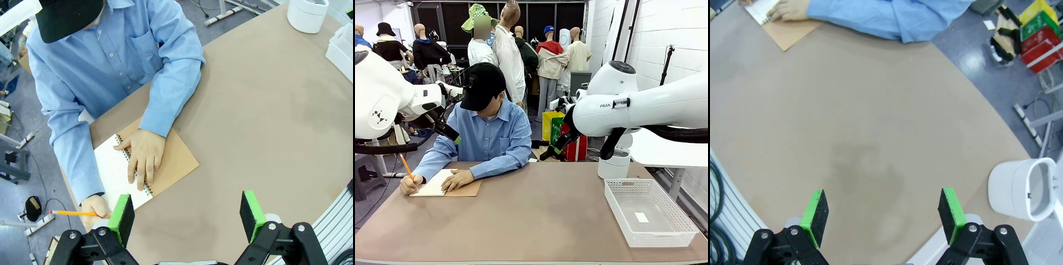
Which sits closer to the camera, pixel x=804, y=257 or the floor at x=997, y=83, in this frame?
pixel x=804, y=257
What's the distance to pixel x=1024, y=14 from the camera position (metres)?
1.708
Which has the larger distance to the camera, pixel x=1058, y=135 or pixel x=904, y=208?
pixel x=1058, y=135
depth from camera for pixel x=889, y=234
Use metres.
0.394
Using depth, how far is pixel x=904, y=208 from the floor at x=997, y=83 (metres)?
1.615
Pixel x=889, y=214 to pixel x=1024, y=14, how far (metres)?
2.728
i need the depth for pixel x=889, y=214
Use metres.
0.402
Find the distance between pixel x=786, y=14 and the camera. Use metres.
0.402
